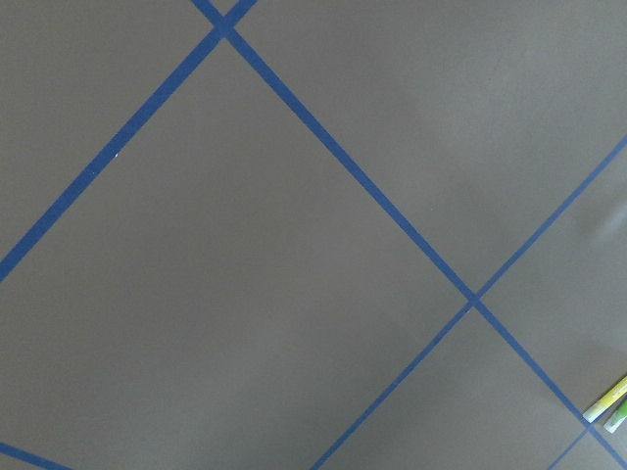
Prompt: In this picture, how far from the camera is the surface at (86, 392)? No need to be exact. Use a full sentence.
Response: The scene depth at the surface at (86, 392) is 41 centimetres.

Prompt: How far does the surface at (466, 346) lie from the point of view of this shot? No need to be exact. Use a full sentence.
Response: The distance between the lens and the surface at (466, 346) is 55 centimetres.

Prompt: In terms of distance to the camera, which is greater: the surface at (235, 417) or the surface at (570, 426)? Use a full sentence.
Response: Depth comparison of the surface at (235, 417) and the surface at (570, 426): the farther is the surface at (570, 426).

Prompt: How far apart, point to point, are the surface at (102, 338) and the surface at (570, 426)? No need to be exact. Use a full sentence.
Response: The surface at (570, 426) lies at a distance from the surface at (102, 338) of about 67 centimetres.

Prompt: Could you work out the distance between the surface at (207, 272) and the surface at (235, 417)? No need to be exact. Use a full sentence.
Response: Between the surface at (207, 272) and the surface at (235, 417), the distance is 17 centimetres.

